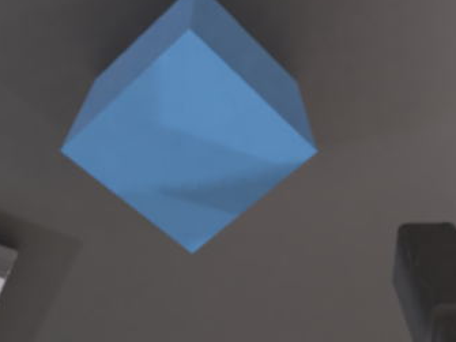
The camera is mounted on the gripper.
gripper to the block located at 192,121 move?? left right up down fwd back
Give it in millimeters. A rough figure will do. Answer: right by 2, then up by 25, then forward by 2
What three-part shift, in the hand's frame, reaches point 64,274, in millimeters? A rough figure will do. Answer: left by 33, then down by 28, then forward by 31
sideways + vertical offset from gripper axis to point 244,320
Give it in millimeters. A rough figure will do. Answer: right by 9, then down by 45
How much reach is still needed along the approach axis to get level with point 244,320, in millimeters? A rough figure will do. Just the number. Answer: 32
